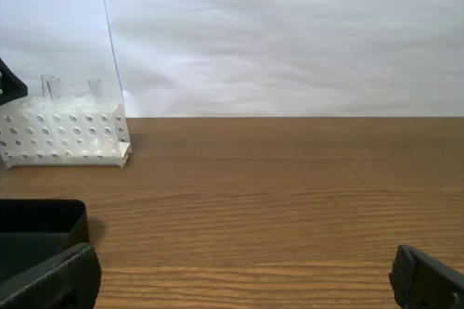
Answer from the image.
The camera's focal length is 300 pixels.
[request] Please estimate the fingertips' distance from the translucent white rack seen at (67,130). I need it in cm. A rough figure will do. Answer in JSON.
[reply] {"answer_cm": 42}
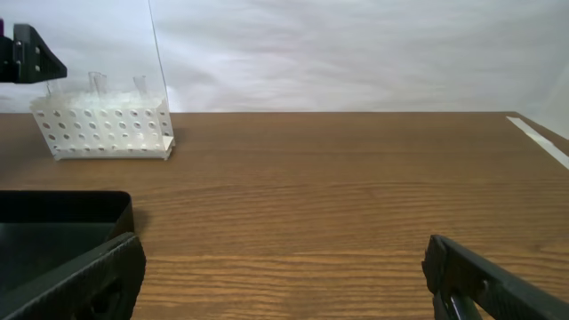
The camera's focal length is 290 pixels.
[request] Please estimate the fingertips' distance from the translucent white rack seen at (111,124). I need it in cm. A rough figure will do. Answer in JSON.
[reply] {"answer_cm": 42}
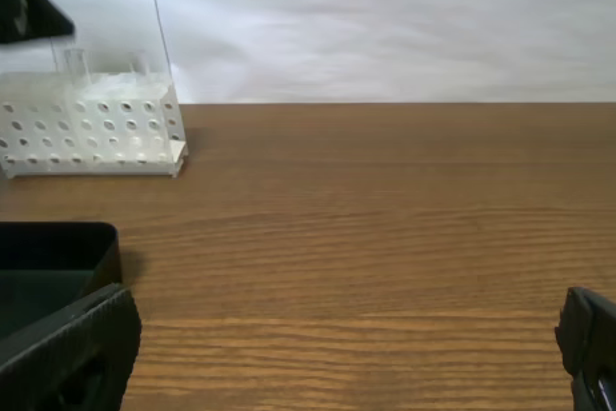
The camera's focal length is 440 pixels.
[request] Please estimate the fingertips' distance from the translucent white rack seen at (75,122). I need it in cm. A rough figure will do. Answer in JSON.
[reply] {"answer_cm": 43}
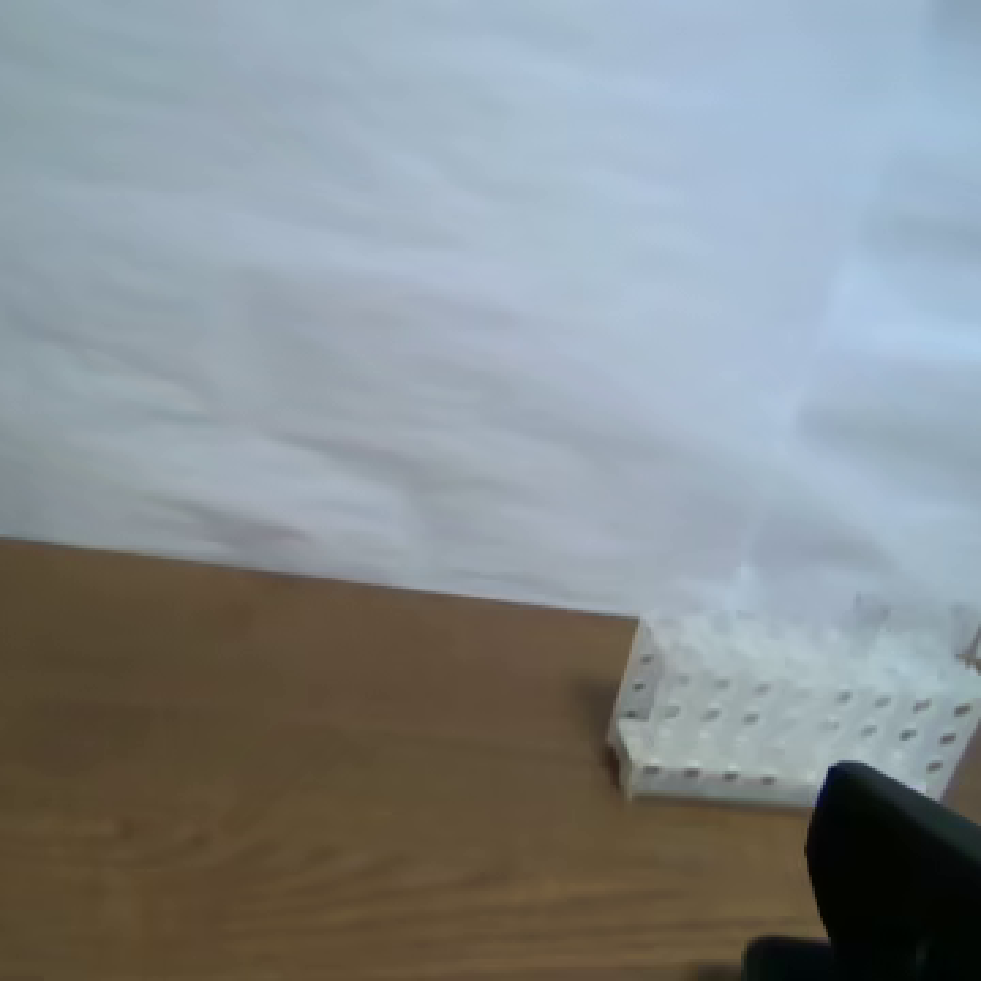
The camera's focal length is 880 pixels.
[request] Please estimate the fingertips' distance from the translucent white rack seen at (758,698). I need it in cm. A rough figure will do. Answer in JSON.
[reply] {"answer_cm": 43}
